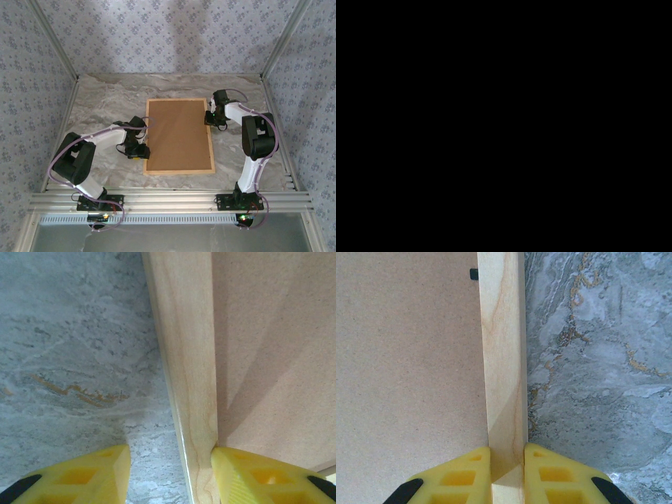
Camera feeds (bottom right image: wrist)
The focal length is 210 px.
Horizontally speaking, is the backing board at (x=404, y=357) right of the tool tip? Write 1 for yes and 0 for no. 0
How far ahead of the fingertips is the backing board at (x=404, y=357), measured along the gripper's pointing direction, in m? 0.033 metres or so.
